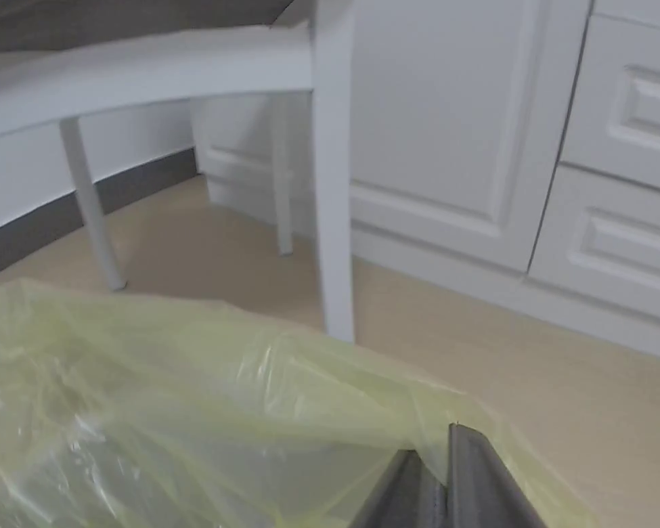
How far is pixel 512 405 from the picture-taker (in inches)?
14.86

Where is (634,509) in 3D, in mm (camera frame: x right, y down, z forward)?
(295, 272, 230)

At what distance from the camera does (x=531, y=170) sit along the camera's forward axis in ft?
1.277

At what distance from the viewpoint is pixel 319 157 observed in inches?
9.55

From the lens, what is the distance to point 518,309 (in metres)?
0.506

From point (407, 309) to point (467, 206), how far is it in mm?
189

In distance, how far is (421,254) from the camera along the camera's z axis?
57.8 centimetres

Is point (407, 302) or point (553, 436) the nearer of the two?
point (553, 436)

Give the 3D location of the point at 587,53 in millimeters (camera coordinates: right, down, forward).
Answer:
(272, -240, 279)

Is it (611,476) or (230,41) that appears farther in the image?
(611,476)

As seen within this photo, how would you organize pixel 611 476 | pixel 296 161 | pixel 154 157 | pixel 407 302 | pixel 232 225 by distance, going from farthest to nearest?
pixel 154 157
pixel 232 225
pixel 296 161
pixel 407 302
pixel 611 476

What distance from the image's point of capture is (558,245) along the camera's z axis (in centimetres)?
41.0

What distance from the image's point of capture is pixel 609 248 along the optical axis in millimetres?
363

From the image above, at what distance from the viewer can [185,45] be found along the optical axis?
0.188 meters

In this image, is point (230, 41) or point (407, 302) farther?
point (407, 302)

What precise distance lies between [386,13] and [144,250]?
2.140 ft

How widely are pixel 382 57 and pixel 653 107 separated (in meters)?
0.363

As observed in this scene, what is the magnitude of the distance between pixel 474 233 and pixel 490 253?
0.040 meters

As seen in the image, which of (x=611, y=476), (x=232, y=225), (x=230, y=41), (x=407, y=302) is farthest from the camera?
(x=232, y=225)

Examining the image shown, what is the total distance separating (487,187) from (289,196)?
15.40 inches

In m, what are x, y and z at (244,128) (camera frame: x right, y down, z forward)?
(-0.181, -0.267, 0.699)

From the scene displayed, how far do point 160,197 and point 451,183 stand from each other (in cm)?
83.5

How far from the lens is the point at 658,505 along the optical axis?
0.221 metres
